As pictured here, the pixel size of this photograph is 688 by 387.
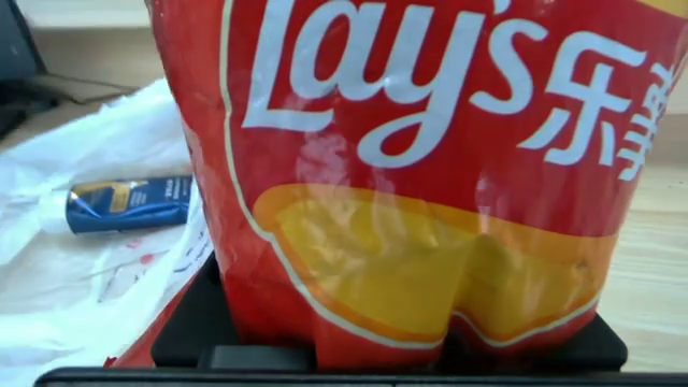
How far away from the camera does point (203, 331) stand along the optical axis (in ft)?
0.23

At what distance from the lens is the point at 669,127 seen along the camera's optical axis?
45.8 centimetres

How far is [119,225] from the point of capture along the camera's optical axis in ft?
1.16

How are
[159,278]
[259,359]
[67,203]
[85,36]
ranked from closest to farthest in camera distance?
[259,359] → [159,278] → [67,203] → [85,36]

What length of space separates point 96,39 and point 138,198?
373 mm

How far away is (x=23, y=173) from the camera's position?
37.2cm

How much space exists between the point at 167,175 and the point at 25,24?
30.6cm

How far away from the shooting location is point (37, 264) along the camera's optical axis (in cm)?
33.1

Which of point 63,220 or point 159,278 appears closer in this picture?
point 159,278

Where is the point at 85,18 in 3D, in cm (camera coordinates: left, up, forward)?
(35.0, 23.7, 47.1)

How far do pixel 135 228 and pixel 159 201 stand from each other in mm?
36

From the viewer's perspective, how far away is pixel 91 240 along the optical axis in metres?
0.36

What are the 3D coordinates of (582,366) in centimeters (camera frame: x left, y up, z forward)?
(-4.4, -3.2, 6.4)

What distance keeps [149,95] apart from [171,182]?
9.9cm

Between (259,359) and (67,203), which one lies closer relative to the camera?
(259,359)

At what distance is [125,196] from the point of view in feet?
1.21

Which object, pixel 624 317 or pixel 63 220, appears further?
pixel 63 220

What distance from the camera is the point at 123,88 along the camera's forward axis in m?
0.62

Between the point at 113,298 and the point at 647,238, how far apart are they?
0.49 meters

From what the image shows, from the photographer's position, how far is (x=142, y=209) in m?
0.36

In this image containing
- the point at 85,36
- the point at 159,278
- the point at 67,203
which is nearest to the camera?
the point at 159,278

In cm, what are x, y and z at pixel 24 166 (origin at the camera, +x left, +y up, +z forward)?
(34.4, 2.9, 37.5)

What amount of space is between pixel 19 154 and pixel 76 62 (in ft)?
1.02
